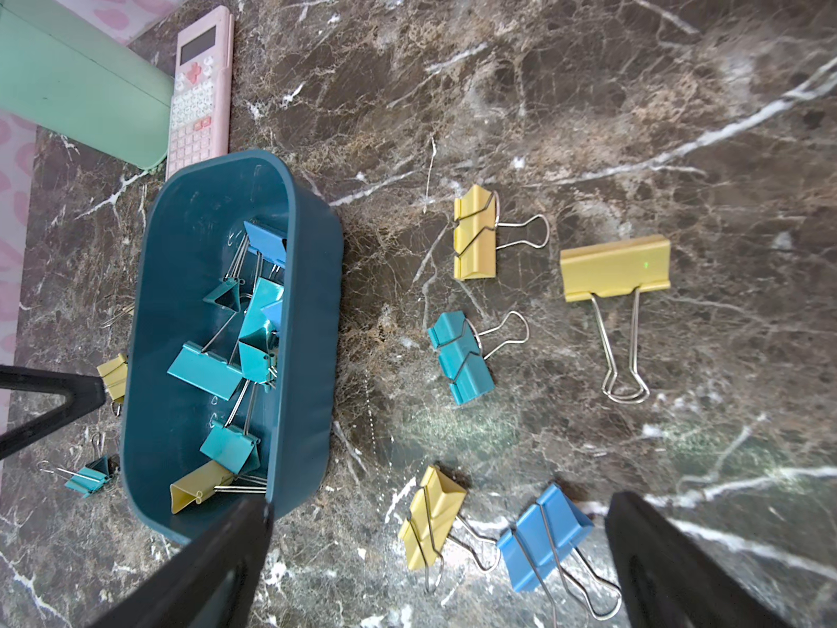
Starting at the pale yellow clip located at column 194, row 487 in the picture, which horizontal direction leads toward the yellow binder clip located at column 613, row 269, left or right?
Right

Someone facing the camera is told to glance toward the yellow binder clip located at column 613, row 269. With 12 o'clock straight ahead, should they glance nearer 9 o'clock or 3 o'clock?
9 o'clock

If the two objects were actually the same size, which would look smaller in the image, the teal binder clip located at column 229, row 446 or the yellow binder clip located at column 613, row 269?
The teal binder clip

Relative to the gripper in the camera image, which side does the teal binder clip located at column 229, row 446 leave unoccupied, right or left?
Right

